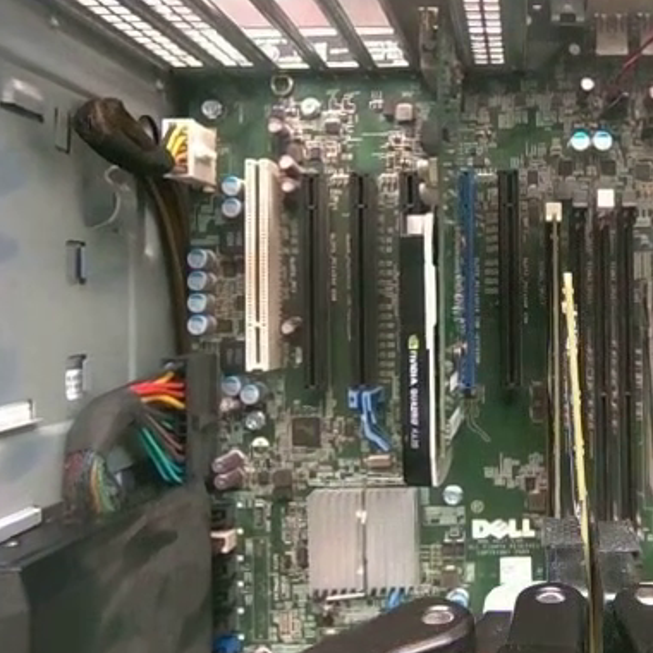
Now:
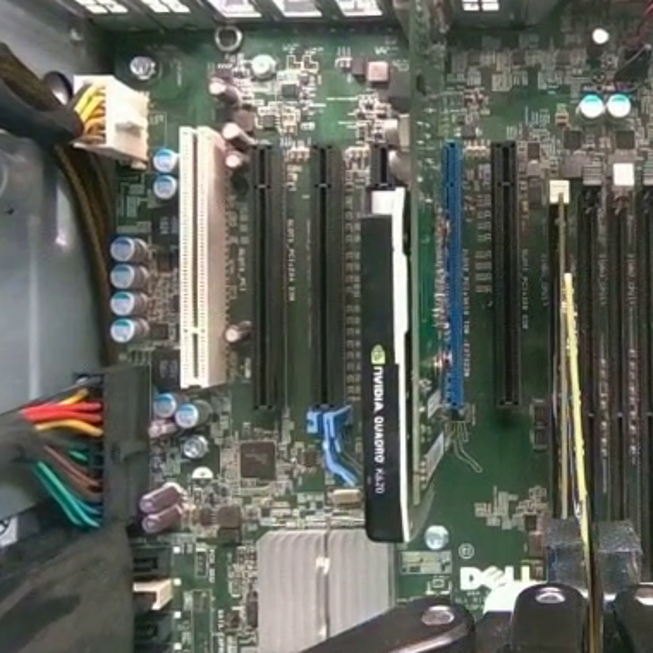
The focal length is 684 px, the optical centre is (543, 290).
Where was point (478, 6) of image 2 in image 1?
[487, 59]
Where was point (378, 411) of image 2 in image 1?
[414, 385]
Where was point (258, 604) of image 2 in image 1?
[308, 548]
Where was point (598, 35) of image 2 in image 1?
[586, 83]
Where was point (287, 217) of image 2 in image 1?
[330, 231]
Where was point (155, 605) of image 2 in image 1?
[224, 549]
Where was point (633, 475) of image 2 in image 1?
[614, 444]
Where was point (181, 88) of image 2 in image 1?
[242, 125]
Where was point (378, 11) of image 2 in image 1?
[405, 62]
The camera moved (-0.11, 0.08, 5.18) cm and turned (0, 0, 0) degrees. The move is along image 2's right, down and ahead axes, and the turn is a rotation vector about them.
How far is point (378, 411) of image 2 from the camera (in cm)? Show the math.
Same point in image 1: (414, 385)
Lens distortion: small
With the camera's turn undone = (414, 385) rotated by (0, 0, 0) degrees = (414, 385)
Parallax in x = 414 - 378 = 36 px
Pixels from centre = 414 - 543 = -129 px
Depth = (focal length · move right - pixels from centre · move ahead) / parallax = (684 · (-0.11) - (-129) · 5.18) / 36 = (-75.24 - (-668.22)) / 36 = 592.98 / 36 = 16.5 cm
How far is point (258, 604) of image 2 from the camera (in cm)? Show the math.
Same point in image 1: (308, 548)
Lens distortion: small
With the camera's turn undone = (308, 548) rotated by (0, 0, 0) degrees = (308, 548)
Parallax in y = 548 - 604 = -56 px
Pixels from centre = 548 - 290 = 258 px
Depth = (focal length · move down - pixels from centre · move ahead) / parallax = (684 · 0.08 - 258 · 5.18) / (-56) = (54.72 - 1336.44) / (-56) = -1281.72 / (-56) = 22.9 cm
